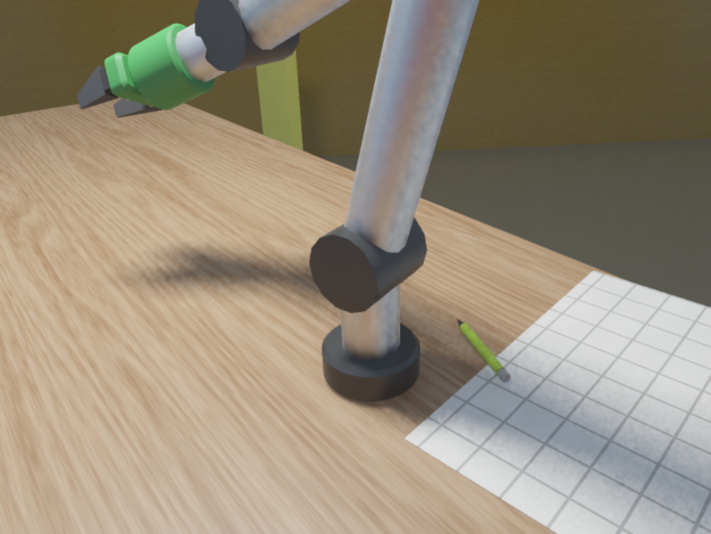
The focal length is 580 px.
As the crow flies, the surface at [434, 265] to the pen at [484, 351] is 20cm.
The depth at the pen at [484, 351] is 57cm.
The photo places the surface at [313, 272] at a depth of 50cm.
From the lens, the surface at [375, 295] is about 46cm away.
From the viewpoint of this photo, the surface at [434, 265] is 75cm away.
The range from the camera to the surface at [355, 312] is 48cm.
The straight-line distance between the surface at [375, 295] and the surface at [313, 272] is 6cm.
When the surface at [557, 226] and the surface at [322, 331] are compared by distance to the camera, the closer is the surface at [322, 331].
